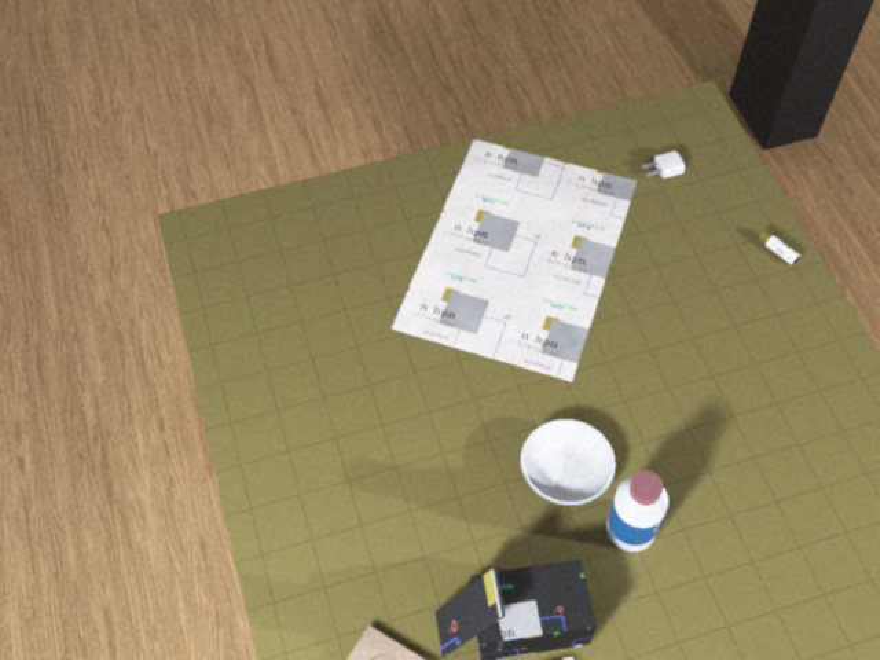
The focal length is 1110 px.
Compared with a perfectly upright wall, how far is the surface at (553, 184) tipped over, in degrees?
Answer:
90 deg
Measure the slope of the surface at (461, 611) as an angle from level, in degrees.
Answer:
61 deg
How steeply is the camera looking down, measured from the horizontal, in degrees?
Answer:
58 deg
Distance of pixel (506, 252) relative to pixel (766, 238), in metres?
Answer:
0.303 meters
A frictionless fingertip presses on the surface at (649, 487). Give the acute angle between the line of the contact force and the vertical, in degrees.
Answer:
0 deg
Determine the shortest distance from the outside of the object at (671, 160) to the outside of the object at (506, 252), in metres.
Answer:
0.013 meters
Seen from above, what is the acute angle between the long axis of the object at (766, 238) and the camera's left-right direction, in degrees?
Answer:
48 deg
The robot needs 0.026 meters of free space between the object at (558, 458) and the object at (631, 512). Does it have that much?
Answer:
No
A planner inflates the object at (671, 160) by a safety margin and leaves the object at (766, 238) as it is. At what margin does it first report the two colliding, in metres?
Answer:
0.126 meters
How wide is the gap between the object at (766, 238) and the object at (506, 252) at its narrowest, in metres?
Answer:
0.156 meters
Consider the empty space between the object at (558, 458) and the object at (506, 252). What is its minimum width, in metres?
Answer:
0.065 meters
